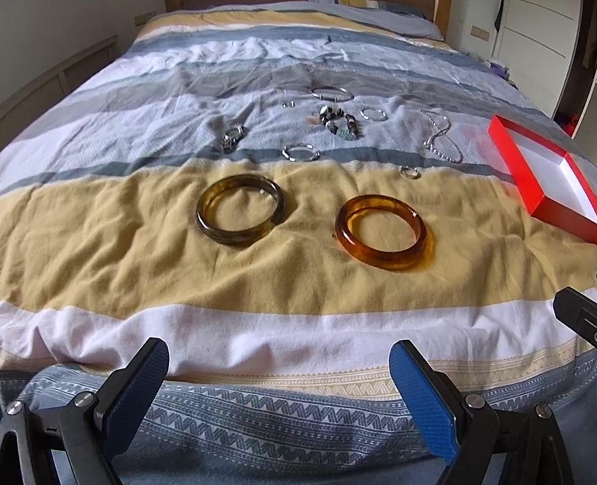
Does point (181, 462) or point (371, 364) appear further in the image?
point (371, 364)

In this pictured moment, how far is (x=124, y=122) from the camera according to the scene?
0.357 m

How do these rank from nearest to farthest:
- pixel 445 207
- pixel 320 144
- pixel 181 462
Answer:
pixel 181 462, pixel 445 207, pixel 320 144

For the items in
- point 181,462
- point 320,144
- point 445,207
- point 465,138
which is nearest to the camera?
point 181,462

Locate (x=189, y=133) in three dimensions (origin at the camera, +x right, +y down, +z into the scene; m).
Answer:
(-0.133, -0.138, 0.313)

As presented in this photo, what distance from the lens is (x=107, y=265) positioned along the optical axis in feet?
0.648

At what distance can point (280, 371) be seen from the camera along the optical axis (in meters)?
0.151

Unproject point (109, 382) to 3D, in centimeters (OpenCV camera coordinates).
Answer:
(-5.9, 4.3, 6.5)

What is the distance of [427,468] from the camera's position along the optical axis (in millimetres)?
108

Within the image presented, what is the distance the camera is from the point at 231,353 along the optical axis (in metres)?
0.154

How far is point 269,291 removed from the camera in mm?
181

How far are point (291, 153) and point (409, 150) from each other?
14.4 centimetres

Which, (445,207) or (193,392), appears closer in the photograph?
(193,392)

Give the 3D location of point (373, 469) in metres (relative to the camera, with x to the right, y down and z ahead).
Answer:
(0.045, 0.124, 0.114)

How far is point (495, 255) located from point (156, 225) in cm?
30.7

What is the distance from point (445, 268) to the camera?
19.5cm

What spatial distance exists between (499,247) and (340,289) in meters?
0.168

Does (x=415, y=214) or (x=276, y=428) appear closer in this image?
(x=276, y=428)

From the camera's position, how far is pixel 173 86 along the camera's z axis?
0.439 metres

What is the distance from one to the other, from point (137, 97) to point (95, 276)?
0.418 metres

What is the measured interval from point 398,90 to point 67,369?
2.056 feet

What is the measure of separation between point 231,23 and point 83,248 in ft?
4.478

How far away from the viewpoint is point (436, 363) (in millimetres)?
138
